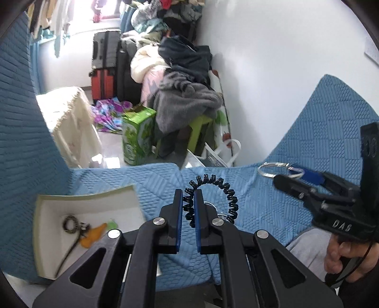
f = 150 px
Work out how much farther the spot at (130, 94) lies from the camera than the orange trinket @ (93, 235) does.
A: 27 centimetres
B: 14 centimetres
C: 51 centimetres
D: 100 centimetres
D

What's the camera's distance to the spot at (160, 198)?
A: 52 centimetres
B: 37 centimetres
B

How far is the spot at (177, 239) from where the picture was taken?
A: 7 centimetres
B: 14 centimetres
A

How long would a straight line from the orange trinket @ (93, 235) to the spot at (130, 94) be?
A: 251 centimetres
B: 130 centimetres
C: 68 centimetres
B

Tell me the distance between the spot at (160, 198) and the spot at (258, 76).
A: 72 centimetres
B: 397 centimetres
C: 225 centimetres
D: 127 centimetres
A

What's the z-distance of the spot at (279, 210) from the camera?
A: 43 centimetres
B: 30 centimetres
A

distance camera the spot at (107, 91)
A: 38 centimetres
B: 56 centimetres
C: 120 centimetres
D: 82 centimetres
C

